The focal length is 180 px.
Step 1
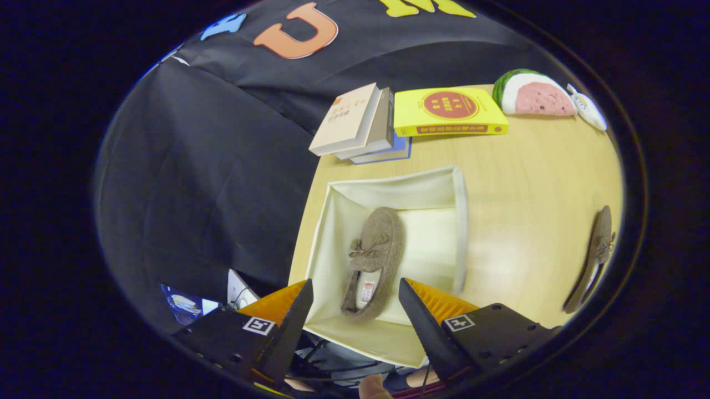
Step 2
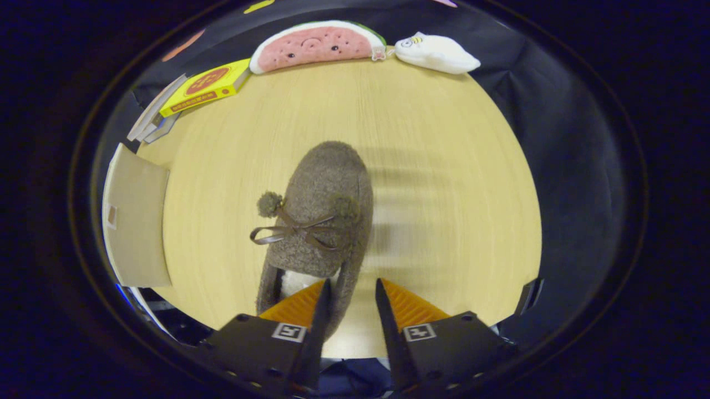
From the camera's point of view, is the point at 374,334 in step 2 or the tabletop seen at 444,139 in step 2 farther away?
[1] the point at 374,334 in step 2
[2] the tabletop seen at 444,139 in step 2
2
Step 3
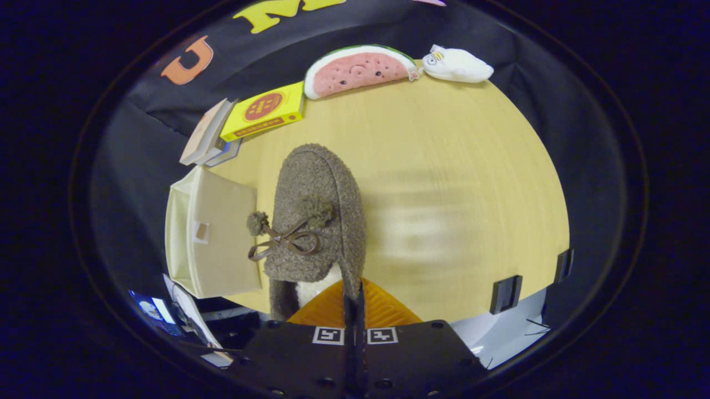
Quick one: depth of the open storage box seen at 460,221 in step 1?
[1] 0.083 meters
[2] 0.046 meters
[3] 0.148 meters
3
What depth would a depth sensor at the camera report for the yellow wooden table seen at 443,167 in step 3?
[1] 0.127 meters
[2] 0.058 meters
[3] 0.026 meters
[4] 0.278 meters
4
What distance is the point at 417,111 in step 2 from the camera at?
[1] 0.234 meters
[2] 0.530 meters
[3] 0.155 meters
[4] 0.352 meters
1
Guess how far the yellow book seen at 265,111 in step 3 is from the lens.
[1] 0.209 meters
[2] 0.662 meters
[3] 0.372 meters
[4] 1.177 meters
3
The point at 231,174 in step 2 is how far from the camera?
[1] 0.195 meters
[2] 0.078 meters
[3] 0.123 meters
1
